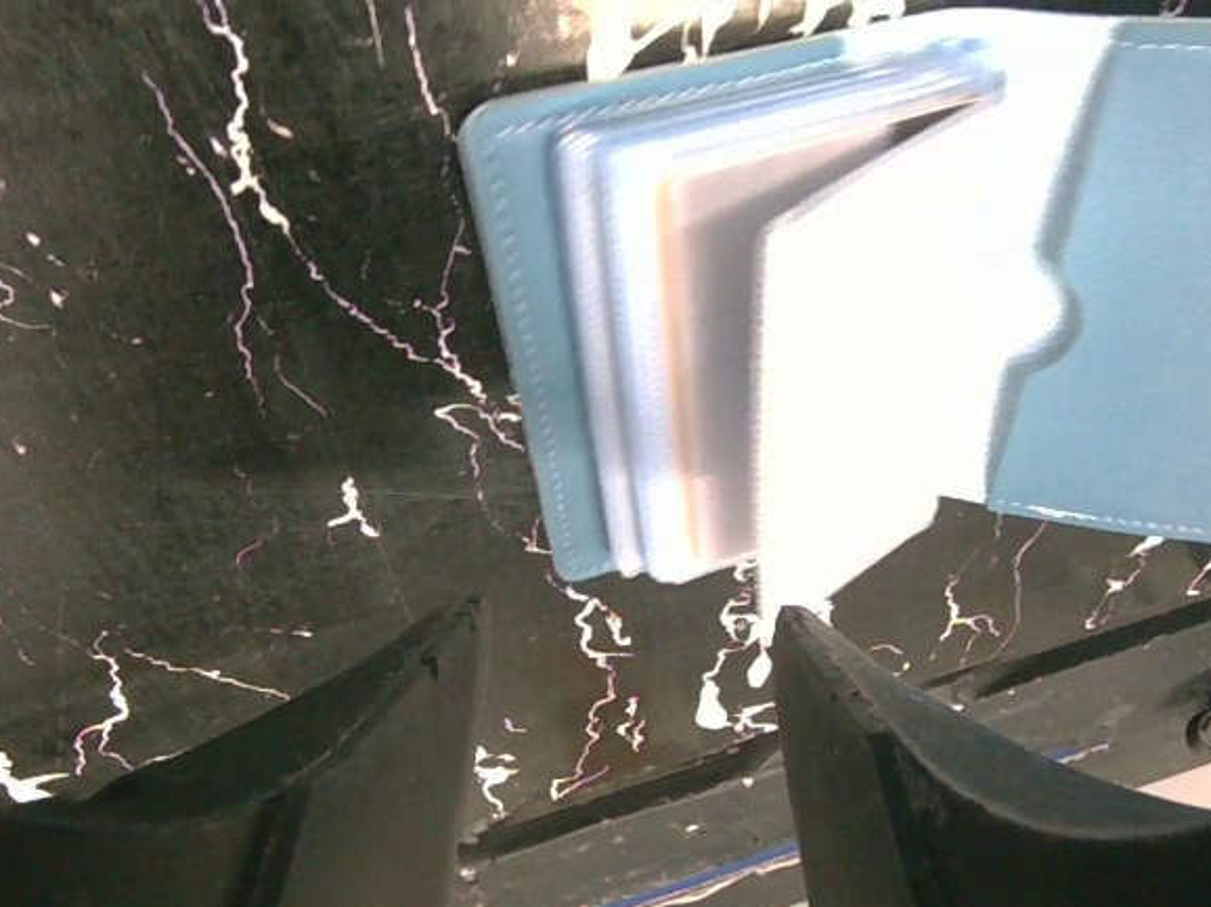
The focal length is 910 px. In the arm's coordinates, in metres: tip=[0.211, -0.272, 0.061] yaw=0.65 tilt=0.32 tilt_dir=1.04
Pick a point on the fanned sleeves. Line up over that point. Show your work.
Fanned sleeves: at (667, 357)
Going straight down, the gripper lands at: (571, 480)
Offset right in the picture ≈ 0.016 m
Offset up in the picture ≈ 0.031 m
Picture right, in the arm's axes = (cos(yaw), sin(yaw)) = (cos(0.65), sin(0.65)) = (0.796, 0.605)
Picture up, in the arm's axes = (-sin(yaw), cos(yaw)) = (-0.605, 0.796)
Move = offset right × picture right + offset up × picture up = 0.016 × (0.796, 0.605) + 0.031 × (-0.605, 0.796) = (-0.006, 0.034) m
New position = tip + move = (0.211, -0.272) + (-0.006, 0.034) = (0.205, -0.238) m
Length of the move = √((-0.006)² + 0.034²) = 0.035 m
Lined up to begin with (within 0.02 m)? 0.035 ≥ 0.02, so no
